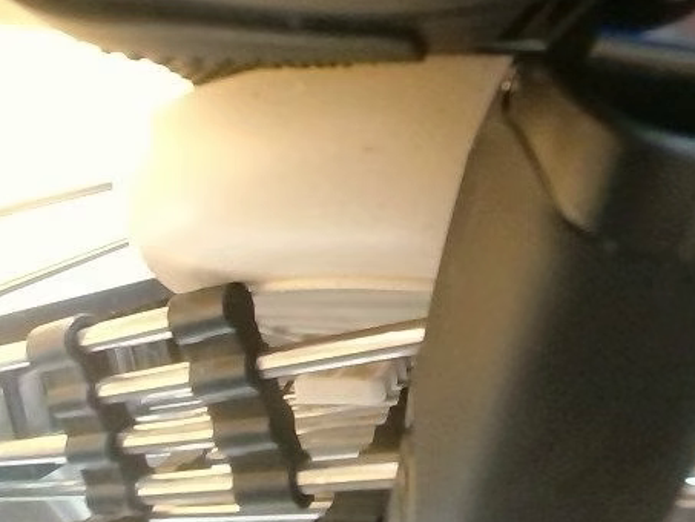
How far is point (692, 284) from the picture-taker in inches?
1.98

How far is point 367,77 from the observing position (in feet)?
0.261

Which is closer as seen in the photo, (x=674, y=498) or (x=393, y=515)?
(x=674, y=498)

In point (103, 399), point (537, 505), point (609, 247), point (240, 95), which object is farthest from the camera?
point (103, 399)

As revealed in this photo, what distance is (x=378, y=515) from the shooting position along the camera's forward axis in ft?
0.299

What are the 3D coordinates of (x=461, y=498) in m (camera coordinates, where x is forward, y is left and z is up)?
(0.073, -0.018, -0.036)

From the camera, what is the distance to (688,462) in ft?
0.207

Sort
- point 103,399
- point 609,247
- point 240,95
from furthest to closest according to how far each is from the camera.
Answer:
point 103,399
point 240,95
point 609,247

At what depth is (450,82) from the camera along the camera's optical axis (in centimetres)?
7.5

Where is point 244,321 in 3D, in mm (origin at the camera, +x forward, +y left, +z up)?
(105, 22, -13)

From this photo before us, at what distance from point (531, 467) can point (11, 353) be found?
0.128 m

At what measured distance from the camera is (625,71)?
4.9cm

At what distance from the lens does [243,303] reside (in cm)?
10.5

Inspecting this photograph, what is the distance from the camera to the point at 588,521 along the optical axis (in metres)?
0.069

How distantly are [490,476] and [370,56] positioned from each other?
6.2 cm

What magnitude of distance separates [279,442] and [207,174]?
6.0cm

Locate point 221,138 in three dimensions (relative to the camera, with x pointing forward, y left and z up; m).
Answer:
(0.097, 0.026, 0.025)

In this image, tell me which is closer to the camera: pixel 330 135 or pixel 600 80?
pixel 600 80

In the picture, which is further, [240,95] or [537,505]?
[240,95]

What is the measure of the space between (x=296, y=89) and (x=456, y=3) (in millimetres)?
41

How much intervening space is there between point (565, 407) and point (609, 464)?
1.2cm

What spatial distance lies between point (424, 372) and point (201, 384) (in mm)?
58

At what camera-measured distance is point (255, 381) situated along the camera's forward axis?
10.6cm
